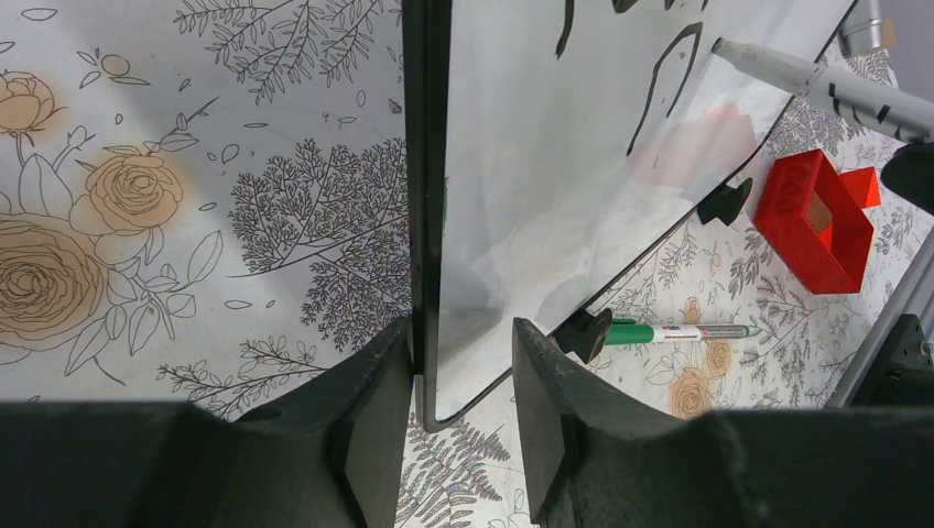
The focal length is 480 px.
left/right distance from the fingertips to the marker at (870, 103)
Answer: Right: 10.4 cm.
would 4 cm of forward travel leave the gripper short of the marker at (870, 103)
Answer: Nope.
